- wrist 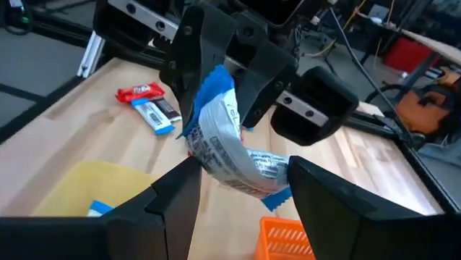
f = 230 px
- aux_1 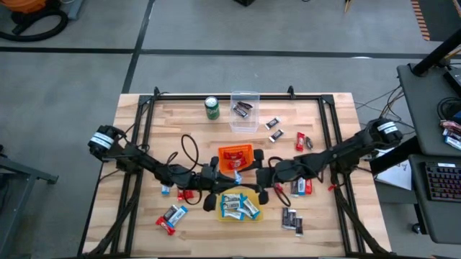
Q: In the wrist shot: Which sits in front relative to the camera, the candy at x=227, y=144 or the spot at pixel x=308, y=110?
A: The candy at x=227, y=144.
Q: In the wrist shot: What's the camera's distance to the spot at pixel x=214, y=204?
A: Approximately 32 centimeters.
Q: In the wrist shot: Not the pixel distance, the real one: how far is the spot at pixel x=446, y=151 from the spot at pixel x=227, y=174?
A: Approximately 310 centimeters.
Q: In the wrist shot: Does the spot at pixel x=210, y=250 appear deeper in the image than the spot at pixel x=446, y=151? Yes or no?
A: No.
